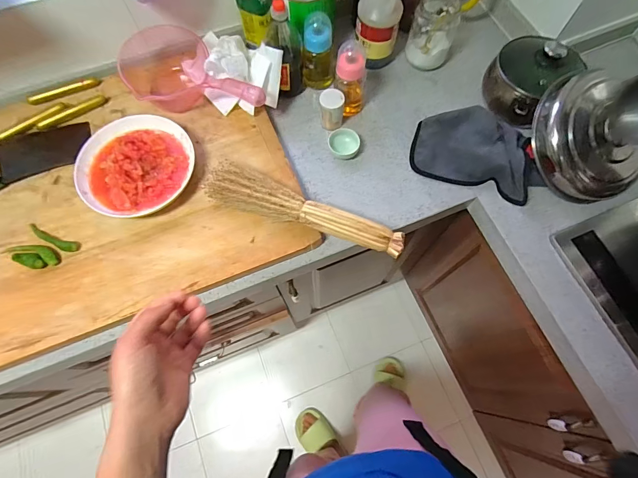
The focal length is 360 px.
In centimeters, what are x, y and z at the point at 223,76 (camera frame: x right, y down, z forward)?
(-17.3, -29.4, 65.3)

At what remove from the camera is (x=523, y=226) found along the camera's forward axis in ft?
2.191

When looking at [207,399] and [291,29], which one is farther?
[207,399]

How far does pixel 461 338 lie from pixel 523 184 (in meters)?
0.625

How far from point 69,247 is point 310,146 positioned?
472 millimetres

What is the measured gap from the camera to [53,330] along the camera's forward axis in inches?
22.39

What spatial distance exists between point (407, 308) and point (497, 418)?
1.472 feet

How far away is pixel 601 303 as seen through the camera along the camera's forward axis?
606 millimetres

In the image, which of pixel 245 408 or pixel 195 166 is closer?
pixel 195 166

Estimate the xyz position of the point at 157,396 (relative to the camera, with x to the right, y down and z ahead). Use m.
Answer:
(-0.140, 0.136, 0.313)

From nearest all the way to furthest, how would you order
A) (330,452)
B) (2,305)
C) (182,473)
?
(2,305) < (330,452) < (182,473)

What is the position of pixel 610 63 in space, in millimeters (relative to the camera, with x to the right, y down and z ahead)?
(670, -404, 831)

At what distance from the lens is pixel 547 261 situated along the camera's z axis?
25.35 inches

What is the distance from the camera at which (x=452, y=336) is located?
45.83 inches

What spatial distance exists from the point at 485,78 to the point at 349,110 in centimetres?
28.6

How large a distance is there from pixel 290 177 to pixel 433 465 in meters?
0.494

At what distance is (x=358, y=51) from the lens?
0.650 meters

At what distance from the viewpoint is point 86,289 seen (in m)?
0.601

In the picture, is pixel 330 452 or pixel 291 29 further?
pixel 330 452

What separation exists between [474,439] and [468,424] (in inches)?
1.98

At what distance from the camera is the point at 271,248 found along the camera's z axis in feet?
2.059

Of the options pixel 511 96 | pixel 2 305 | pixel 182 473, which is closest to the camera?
pixel 2 305

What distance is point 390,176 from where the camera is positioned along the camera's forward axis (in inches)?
27.67
